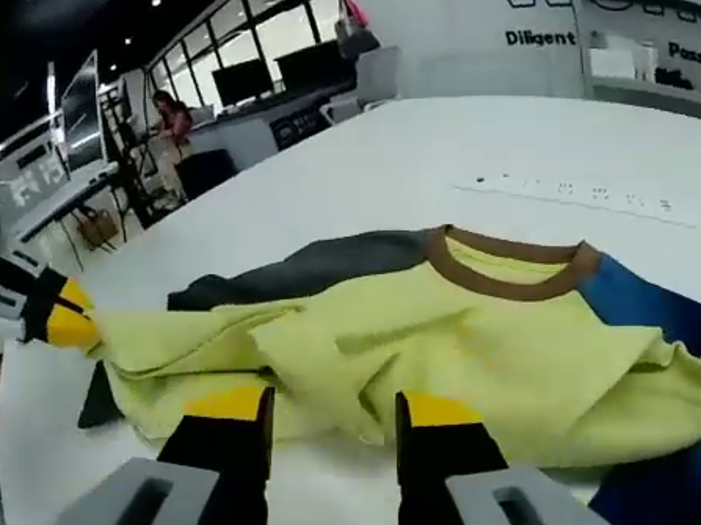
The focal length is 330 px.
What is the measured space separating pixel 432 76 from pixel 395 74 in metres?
1.042

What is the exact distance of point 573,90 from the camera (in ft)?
5.656

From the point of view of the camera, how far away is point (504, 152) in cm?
41.8

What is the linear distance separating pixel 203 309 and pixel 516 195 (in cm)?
32.0

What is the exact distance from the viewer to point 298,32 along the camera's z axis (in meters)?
3.105

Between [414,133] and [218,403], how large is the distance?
0.596m

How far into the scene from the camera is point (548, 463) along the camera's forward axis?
0.359 feet

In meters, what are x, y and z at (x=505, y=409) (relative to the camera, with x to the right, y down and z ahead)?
(0.077, 0.073, 0.139)

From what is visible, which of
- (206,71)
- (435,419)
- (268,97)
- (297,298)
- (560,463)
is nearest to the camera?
(435,419)

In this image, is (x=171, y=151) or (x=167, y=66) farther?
(x=167, y=66)

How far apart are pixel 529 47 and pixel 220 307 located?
256.7cm

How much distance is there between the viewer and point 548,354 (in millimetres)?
158

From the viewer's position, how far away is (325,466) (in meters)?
0.140

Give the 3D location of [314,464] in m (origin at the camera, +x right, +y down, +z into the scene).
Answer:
(-0.016, 0.101, 0.141)

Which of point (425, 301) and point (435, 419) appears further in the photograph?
point (425, 301)

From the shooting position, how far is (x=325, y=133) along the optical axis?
29.79 inches

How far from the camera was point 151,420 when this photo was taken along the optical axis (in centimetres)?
15.7

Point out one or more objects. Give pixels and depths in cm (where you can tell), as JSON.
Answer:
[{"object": "white power strip", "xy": [576, 196], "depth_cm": 28.4}, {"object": "shirt", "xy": [482, 350]}]
